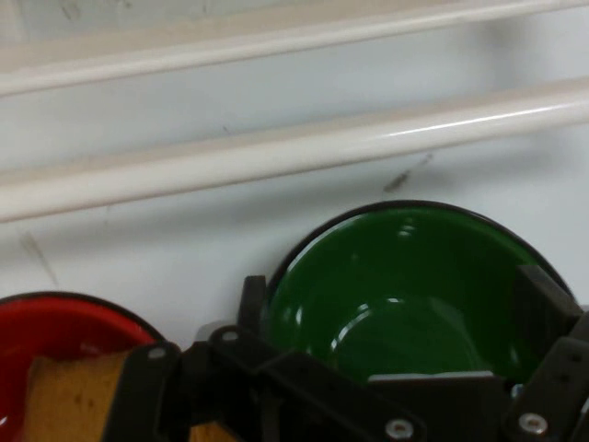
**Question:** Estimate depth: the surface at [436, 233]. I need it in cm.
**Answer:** 27.0 cm.

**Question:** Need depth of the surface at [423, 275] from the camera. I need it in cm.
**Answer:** 28.3 cm.

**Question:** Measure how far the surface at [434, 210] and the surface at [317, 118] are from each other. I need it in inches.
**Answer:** 4.1 in.

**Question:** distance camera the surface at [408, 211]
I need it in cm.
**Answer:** 26.2 cm.

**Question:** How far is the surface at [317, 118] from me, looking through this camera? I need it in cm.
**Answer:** 33.4 cm.

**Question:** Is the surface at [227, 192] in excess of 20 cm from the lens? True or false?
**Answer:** True.

